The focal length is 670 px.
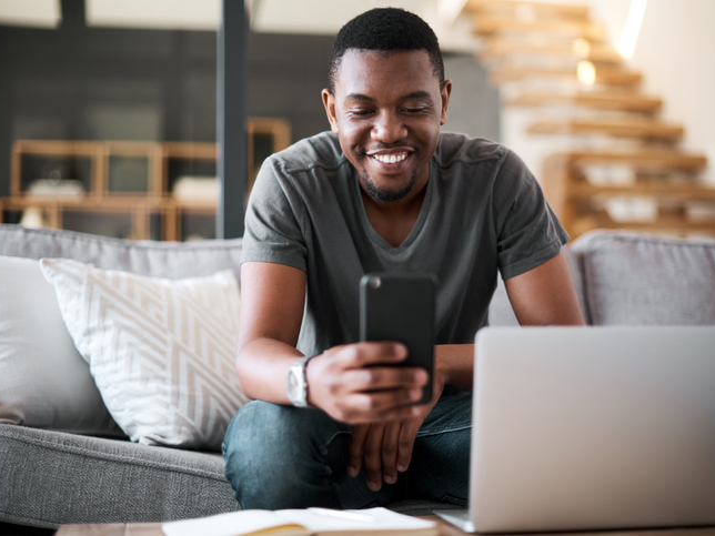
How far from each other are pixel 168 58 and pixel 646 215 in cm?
313

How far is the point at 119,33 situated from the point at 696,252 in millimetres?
3816

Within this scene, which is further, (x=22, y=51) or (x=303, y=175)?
(x=22, y=51)

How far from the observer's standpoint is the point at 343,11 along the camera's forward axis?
3589 mm

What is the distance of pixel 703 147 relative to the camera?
11.1ft

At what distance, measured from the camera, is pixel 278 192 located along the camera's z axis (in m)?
1.18

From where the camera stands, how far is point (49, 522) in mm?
1070

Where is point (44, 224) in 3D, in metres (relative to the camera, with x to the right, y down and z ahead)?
(-2.04, -0.28, 4.44)

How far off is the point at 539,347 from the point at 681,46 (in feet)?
11.0

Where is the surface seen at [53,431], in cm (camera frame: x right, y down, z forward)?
(-54, 29, 121)

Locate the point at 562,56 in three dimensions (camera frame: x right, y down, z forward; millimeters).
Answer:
(1160, -1201, 3785)

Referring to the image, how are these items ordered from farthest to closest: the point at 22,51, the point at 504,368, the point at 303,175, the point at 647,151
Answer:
1. the point at 22,51
2. the point at 647,151
3. the point at 303,175
4. the point at 504,368

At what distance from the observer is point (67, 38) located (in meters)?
4.35

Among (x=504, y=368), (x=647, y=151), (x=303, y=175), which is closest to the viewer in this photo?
(x=504, y=368)

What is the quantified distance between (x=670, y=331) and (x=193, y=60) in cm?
429

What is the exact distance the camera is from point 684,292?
174cm

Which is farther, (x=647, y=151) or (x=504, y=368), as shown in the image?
(x=647, y=151)

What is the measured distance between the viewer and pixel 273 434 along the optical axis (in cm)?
92

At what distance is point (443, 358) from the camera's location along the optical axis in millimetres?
1027

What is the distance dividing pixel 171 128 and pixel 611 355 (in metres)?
4.26

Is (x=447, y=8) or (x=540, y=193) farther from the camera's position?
(x=447, y=8)

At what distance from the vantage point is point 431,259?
3.93 feet

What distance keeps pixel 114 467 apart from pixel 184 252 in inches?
27.5
